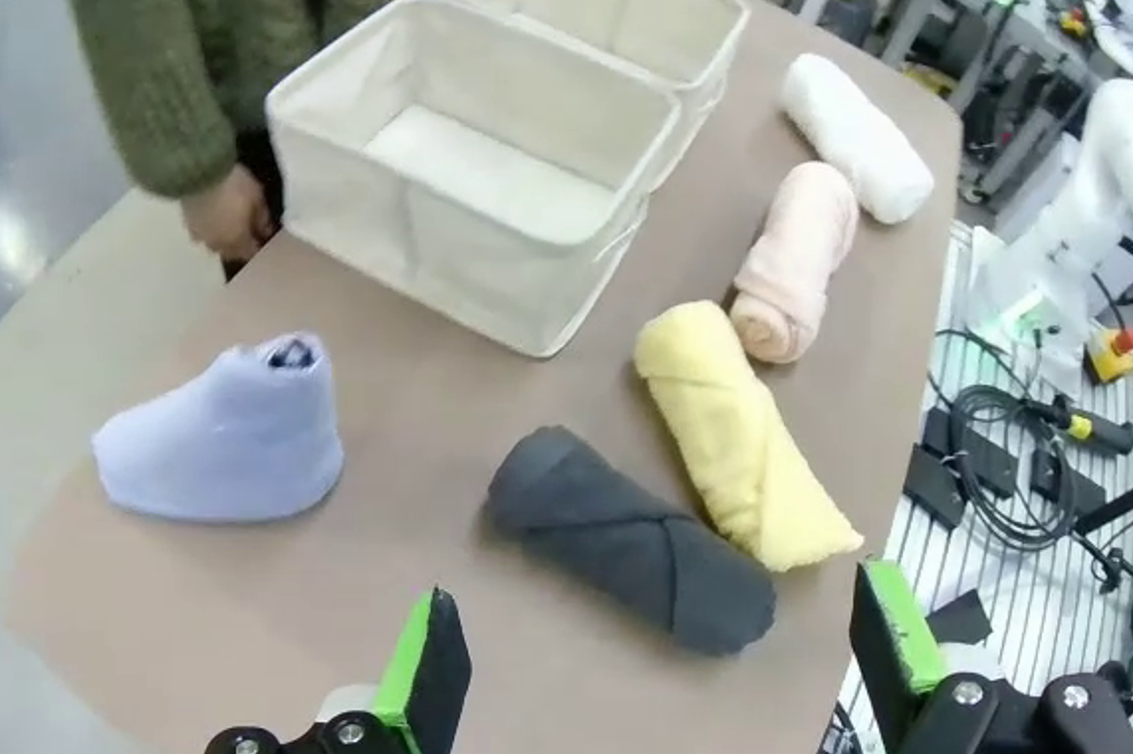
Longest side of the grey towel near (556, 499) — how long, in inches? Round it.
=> ~8 in
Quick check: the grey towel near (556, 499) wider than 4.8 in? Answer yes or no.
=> No
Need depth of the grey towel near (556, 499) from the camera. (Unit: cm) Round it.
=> ~45 cm
